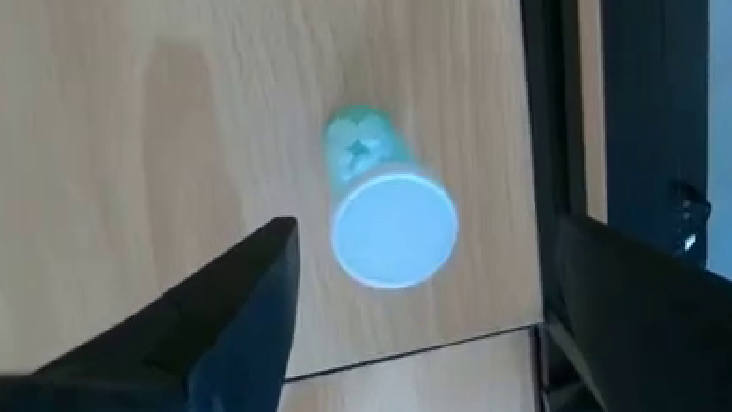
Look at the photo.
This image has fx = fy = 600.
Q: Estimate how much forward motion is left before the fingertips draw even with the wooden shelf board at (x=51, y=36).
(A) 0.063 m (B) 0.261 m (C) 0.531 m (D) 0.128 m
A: A
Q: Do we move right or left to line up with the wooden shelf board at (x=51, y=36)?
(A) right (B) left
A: B
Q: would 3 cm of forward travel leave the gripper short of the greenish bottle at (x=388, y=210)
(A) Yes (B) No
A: B
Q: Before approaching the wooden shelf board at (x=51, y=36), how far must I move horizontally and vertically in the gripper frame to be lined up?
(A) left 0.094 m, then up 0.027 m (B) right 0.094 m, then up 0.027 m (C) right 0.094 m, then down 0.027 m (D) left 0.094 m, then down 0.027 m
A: A
